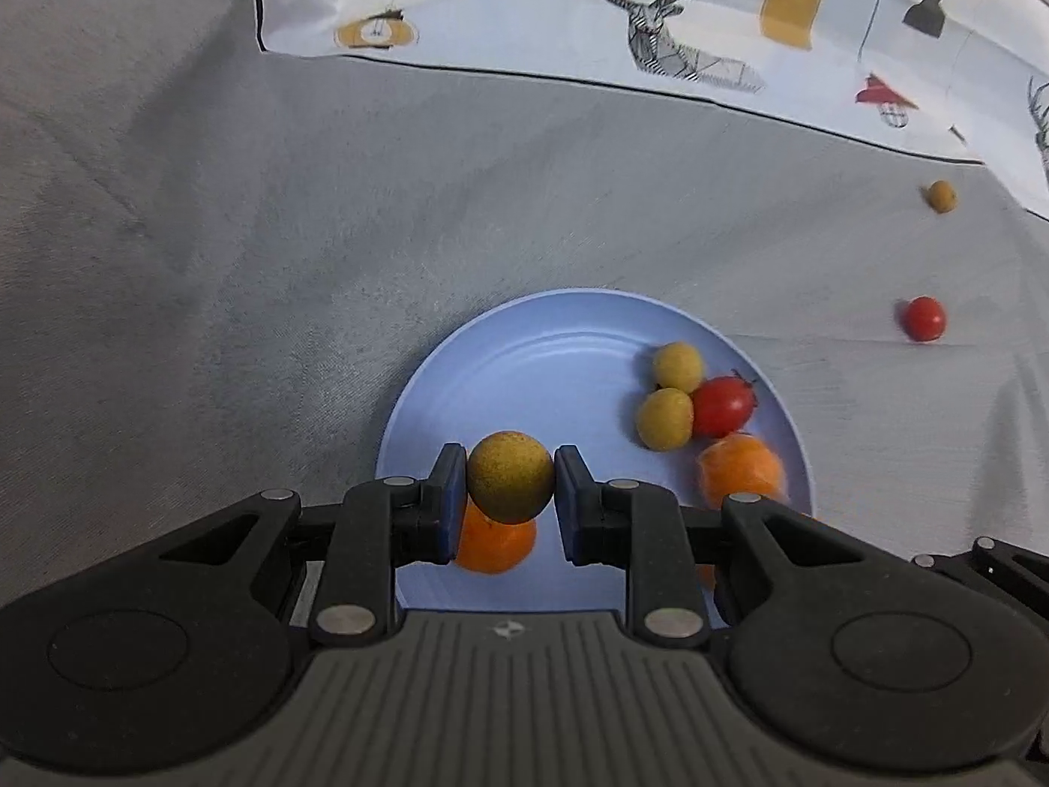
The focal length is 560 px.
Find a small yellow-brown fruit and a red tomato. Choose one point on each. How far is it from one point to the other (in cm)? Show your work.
Small yellow-brown fruit: at (664, 416), depth ≈ 23.8 cm
Red tomato: at (723, 402), depth ≈ 24.0 cm
Difference across the image ≈ 2.9 cm
Depth difference = 24.0 − 23.8 = 0.2 cm
Total distance = √(difference across the image² + depth difference²) = √(2.9² + 0.2²) = 2.9 cm
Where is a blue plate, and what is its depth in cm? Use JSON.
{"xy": [556, 367], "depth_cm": 25.9}
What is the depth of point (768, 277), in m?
0.32
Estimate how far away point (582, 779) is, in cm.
3.6
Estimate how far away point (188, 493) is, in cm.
20.7
